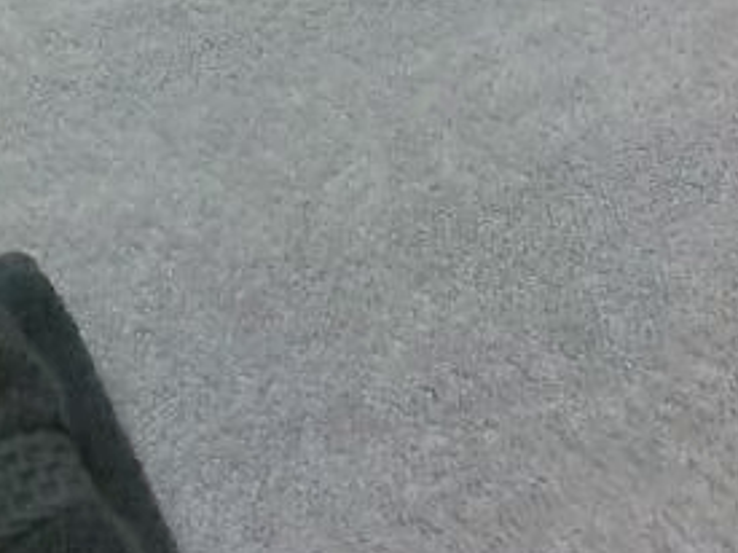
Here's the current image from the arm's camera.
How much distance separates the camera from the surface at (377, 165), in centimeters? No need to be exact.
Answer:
46 centimeters
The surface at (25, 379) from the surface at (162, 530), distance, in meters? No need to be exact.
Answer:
0.05 meters
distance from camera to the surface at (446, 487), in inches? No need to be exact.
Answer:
15 inches
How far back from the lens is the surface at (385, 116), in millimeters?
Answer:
474 millimeters
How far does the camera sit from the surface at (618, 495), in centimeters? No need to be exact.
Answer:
38 centimeters
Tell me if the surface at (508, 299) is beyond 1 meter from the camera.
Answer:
No
